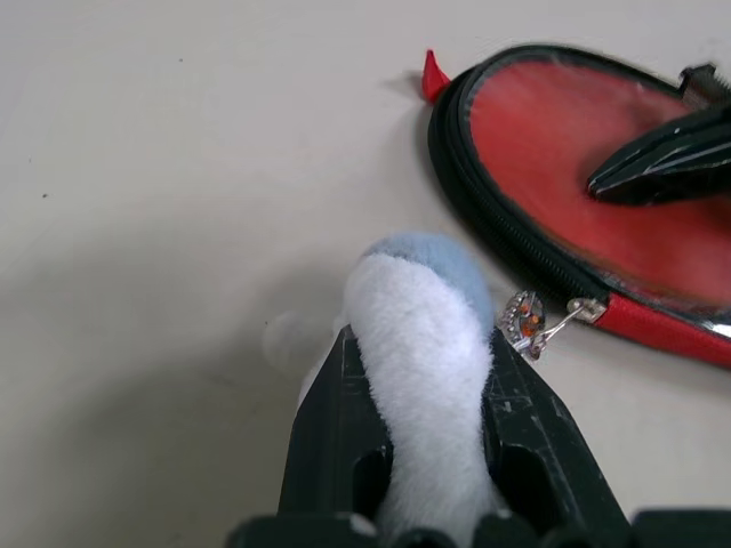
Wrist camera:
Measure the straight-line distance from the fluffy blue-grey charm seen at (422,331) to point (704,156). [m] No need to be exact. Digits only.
0.17
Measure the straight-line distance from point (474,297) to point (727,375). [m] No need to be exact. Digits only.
0.15
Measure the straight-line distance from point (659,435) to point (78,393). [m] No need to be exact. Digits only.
0.18
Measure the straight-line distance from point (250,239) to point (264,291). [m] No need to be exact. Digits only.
0.02
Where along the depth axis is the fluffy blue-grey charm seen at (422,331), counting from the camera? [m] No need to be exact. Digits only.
0.07
